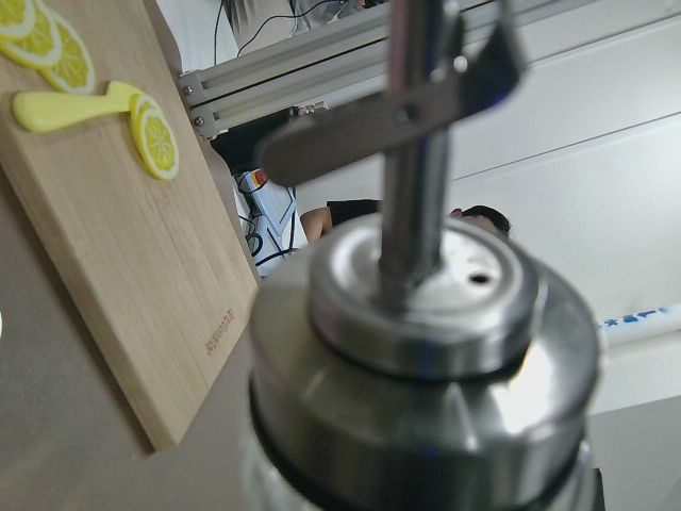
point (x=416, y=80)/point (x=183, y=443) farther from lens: point (x=183, y=443)
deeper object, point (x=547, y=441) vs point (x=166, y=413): point (x=166, y=413)
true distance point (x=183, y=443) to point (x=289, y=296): 268 mm
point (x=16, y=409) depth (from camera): 230 mm
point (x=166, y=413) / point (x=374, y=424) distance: 249 mm
